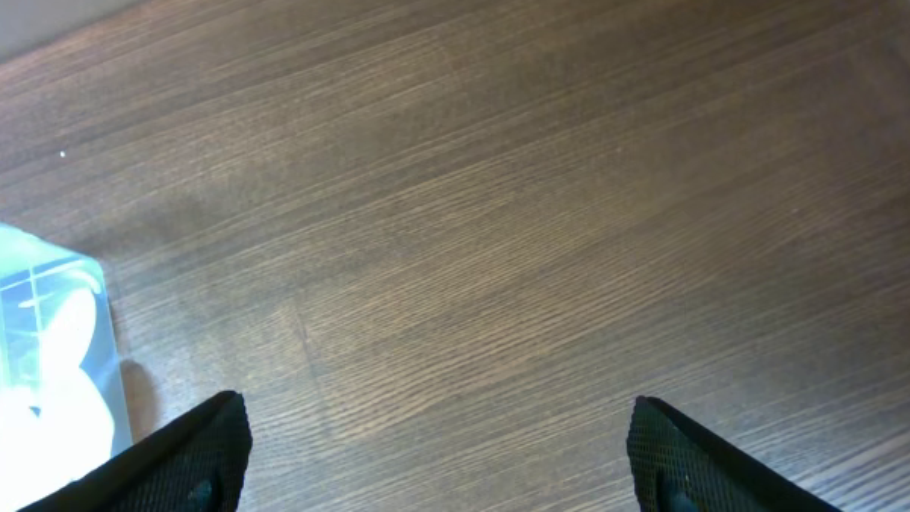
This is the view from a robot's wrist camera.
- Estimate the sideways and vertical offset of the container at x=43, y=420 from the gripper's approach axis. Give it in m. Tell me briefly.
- The gripper should go 0.250 m left and 0.161 m down.
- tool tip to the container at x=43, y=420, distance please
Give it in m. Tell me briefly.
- Distance is 0.337 m.
